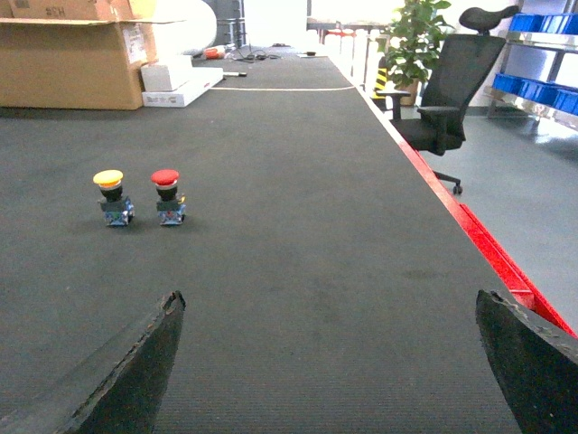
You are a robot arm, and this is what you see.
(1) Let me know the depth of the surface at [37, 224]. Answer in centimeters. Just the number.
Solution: 54.7
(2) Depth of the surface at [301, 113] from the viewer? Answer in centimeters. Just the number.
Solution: 112.9
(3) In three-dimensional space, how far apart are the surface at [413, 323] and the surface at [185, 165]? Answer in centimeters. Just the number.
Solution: 56.6
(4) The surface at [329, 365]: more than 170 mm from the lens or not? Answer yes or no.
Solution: Yes
